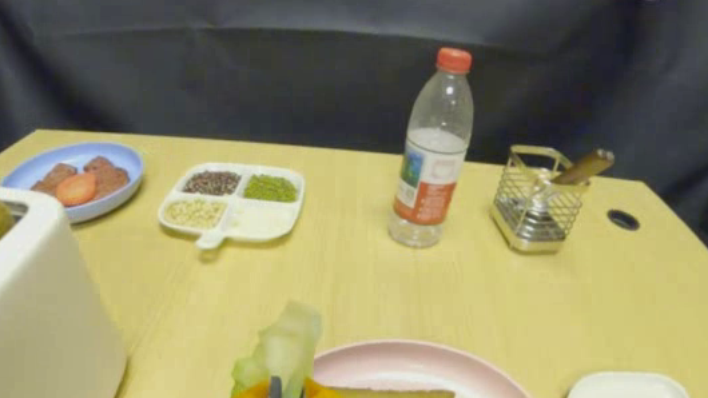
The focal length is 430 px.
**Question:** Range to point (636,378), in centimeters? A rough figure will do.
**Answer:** roughly 29 centimeters

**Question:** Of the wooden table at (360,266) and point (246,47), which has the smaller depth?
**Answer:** the wooden table at (360,266)

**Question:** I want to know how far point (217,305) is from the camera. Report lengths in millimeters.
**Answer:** roughly 350 millimeters

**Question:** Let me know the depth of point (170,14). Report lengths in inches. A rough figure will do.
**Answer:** roughly 25 inches

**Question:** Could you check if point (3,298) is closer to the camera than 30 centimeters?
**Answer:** yes

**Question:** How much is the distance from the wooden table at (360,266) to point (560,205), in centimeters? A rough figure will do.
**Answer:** roughly 24 centimeters

